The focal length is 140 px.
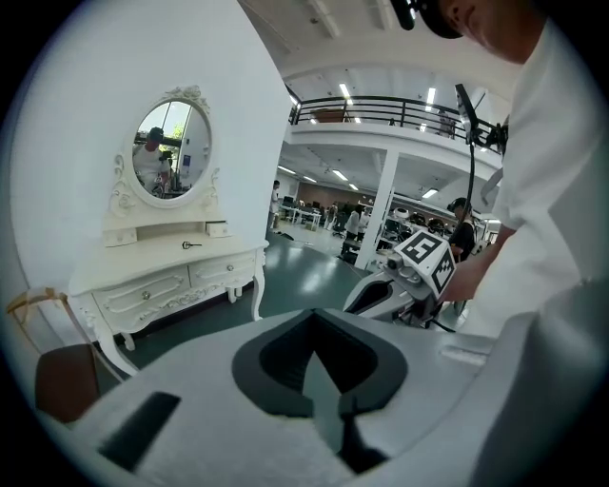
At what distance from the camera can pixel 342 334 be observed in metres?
0.071

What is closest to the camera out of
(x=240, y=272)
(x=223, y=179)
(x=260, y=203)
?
(x=240, y=272)

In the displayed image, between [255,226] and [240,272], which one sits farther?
[255,226]

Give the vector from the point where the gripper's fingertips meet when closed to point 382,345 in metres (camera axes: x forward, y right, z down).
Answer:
(-0.058, 0.025, -0.007)

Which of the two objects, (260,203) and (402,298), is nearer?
(402,298)

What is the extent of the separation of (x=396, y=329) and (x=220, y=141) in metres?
1.280

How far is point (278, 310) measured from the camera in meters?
1.407

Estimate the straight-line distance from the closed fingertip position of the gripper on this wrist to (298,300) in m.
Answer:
1.665

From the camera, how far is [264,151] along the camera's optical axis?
1.239m

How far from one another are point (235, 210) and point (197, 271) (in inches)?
28.43

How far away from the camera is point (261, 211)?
4.882ft

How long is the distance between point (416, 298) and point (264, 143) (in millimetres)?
1578

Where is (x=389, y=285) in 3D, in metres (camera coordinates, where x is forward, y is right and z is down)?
(0.205, 0.130, 0.070)

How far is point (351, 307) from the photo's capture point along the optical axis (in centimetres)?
20.5

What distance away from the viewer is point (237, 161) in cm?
101.9

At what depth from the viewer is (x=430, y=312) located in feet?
0.574

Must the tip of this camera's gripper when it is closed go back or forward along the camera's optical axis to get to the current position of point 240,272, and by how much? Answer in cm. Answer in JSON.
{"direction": "forward", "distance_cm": 71.5}

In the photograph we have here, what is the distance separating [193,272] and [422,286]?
0.827 metres

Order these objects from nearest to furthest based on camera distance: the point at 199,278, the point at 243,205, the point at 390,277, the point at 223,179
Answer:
the point at 390,277, the point at 199,278, the point at 223,179, the point at 243,205

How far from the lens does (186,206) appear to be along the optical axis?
30.35 inches

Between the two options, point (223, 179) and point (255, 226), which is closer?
point (223, 179)

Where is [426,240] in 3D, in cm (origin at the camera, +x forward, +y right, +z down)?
(18.6, 18.5, -0.3)

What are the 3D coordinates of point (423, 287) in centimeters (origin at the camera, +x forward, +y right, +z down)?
(16.5, 16.4, 6.5)

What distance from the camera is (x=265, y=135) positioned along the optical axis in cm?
118.4

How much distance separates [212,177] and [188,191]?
19.5 centimetres

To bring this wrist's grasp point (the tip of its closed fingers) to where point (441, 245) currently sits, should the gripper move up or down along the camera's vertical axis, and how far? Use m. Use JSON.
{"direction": "up", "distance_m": 0.048}

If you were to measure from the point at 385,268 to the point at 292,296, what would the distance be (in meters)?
1.613
